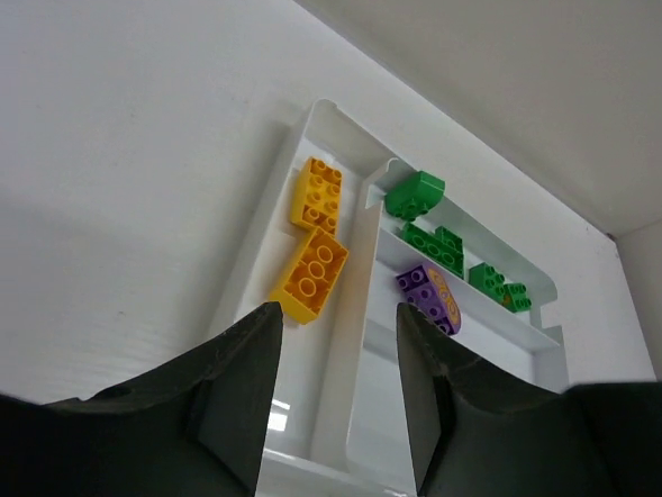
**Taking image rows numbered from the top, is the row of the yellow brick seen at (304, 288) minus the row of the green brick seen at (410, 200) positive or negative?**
positive

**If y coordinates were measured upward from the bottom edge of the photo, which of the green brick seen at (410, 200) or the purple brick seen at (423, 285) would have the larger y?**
the green brick

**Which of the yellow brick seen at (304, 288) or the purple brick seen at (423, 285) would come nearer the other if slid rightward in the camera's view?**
the yellow brick

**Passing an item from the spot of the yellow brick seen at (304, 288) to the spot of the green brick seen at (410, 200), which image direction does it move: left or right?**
right

